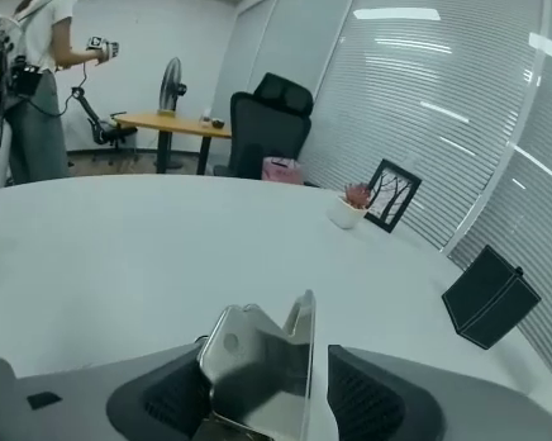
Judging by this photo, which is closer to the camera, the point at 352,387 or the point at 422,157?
the point at 352,387

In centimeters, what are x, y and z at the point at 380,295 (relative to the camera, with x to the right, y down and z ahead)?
(12.9, 8.8, 20.7)

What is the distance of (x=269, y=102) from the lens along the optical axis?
100.7 centimetres

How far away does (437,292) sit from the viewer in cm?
26.7

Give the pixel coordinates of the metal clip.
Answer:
(262,398)

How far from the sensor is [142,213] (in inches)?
7.87

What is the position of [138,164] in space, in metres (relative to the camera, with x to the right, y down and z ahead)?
(-1.870, -0.845, 2.302)

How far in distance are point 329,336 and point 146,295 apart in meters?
0.147

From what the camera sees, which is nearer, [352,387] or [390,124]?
[352,387]

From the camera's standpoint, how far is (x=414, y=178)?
419 millimetres

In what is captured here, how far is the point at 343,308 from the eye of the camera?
169 millimetres

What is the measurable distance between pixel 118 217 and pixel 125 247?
60 mm

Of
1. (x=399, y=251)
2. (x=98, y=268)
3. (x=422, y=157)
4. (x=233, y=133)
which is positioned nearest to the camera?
(x=98, y=268)

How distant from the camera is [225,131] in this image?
136.7 cm

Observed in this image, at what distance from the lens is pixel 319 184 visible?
3.881ft

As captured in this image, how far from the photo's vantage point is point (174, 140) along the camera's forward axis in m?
2.849

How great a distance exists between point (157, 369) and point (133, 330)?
2.11 inches

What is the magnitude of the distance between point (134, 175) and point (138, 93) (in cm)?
312.3
